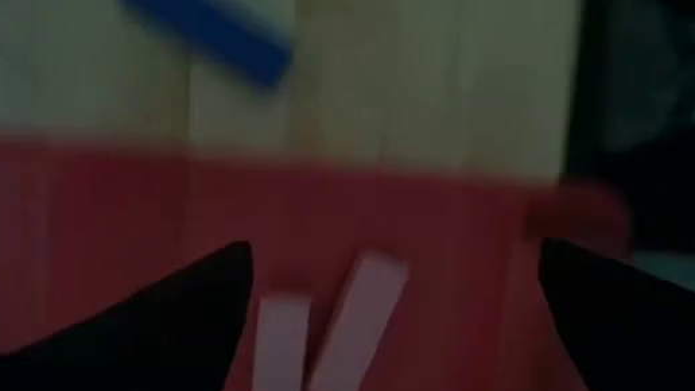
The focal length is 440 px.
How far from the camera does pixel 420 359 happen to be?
24.9cm

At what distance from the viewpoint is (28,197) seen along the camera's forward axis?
0.209 meters

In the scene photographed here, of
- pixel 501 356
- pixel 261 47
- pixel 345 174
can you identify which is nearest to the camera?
pixel 261 47

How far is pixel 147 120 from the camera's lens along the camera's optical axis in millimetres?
212

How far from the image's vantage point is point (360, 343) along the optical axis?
235 mm

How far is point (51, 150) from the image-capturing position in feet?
0.680

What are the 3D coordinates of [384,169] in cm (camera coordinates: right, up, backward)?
(2.0, 1.4, -23.4)

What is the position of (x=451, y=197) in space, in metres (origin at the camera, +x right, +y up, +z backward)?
(0.058, -0.001, -0.241)

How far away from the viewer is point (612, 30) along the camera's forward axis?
242 millimetres

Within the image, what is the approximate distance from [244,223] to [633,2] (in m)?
0.252

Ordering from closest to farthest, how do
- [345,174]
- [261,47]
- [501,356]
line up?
1. [261,47]
2. [345,174]
3. [501,356]

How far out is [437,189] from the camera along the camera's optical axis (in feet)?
0.783

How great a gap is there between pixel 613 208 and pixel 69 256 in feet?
0.987

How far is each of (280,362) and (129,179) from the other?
0.389 feet

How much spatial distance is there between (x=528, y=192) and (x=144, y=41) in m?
0.217

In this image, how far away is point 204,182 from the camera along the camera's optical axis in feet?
0.721

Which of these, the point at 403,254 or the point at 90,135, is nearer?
the point at 90,135

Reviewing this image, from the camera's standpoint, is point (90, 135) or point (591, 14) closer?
point (90, 135)

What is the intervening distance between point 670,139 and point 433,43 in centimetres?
16.1

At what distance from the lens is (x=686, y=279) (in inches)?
10.78

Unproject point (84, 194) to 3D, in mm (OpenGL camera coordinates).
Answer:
(-127, 0, -212)

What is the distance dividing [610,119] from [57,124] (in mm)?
295

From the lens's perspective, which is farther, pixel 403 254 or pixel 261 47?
pixel 403 254
